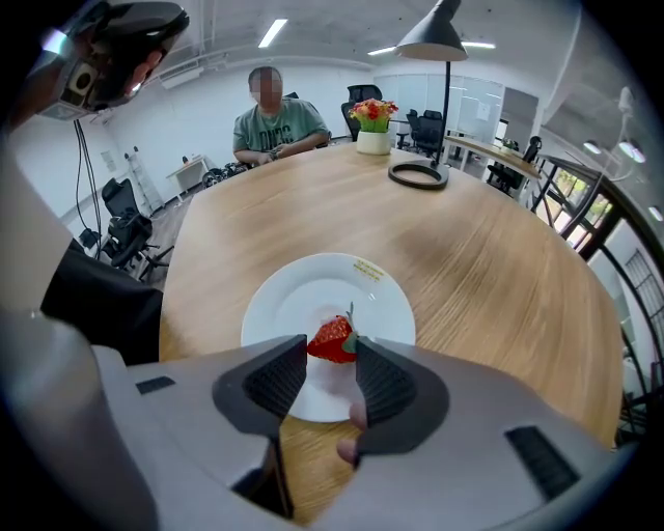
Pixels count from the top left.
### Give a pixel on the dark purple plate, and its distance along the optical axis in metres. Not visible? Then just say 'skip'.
skip

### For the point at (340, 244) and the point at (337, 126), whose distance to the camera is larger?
the point at (337, 126)

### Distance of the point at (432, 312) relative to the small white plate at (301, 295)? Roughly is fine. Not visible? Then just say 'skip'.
0.13m

